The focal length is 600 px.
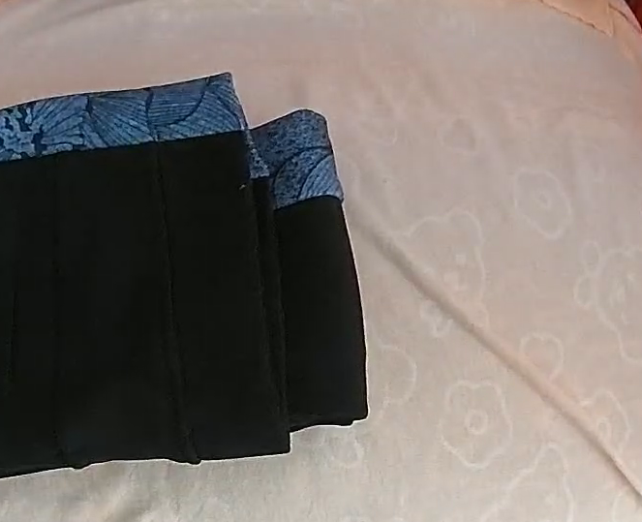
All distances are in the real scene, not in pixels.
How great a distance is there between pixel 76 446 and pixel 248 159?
15.9cm

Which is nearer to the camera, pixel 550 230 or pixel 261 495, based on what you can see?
pixel 261 495

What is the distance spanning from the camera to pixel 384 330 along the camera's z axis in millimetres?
335

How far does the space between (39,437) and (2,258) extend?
90 millimetres

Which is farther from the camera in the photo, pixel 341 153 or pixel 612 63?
pixel 612 63

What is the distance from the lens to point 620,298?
1.203 ft

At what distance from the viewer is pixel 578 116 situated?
413 millimetres

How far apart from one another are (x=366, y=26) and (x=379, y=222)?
0.16 metres

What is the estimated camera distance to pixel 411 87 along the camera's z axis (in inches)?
15.66

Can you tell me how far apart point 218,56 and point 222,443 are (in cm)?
26.8

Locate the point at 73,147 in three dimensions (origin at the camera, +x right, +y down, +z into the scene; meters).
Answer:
(-0.122, -0.061, 0.283)

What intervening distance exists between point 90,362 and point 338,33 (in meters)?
0.29

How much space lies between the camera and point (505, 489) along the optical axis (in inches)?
12.68

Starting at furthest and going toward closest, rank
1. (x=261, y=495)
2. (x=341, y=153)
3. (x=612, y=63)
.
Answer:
(x=612, y=63) > (x=341, y=153) > (x=261, y=495)

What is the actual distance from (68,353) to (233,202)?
0.341 ft

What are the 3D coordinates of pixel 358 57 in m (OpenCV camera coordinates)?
(0.032, -0.142, 0.403)

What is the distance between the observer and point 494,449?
32.6 centimetres

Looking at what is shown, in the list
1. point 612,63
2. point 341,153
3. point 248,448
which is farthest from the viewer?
point 612,63

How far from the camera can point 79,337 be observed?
0.25m

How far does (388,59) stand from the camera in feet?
1.33

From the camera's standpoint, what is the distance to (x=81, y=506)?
0.947 ft

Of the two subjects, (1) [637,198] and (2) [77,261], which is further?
(1) [637,198]

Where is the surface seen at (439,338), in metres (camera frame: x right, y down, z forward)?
(0.069, 0.042, 0.338)
